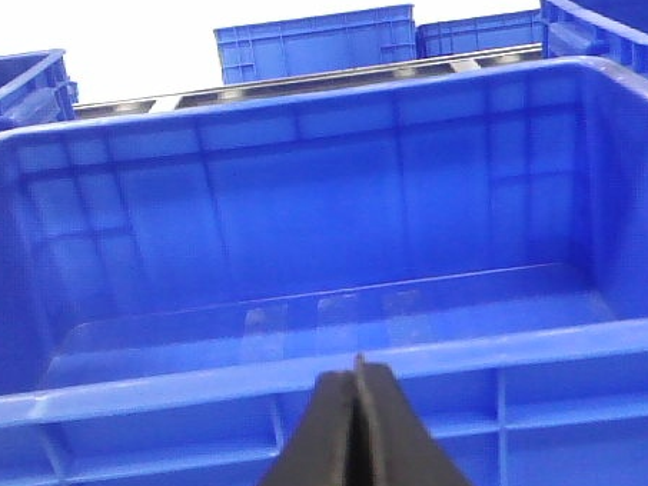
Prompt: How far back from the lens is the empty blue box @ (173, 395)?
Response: 21.2 cm

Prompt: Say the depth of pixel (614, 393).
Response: 21.6 cm

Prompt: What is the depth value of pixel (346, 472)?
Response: 8.6 cm

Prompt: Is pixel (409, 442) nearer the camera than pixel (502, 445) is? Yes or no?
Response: Yes

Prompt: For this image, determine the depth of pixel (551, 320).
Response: 48.5 cm

